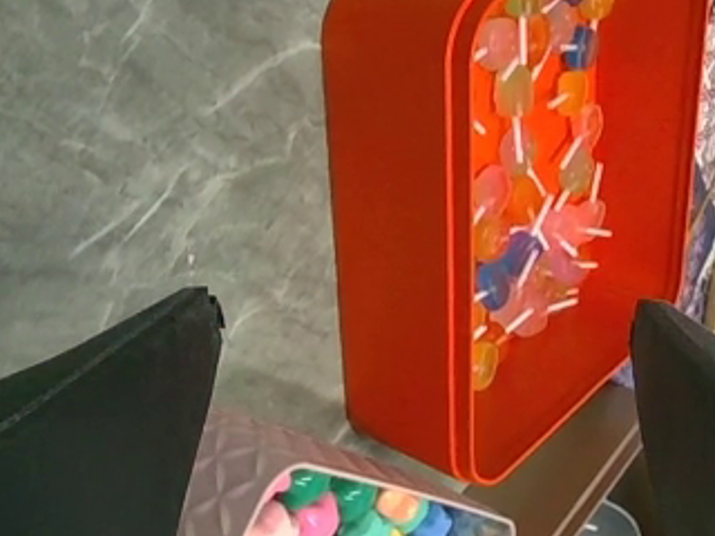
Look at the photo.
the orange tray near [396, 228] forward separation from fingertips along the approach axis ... 10cm
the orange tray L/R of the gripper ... Left
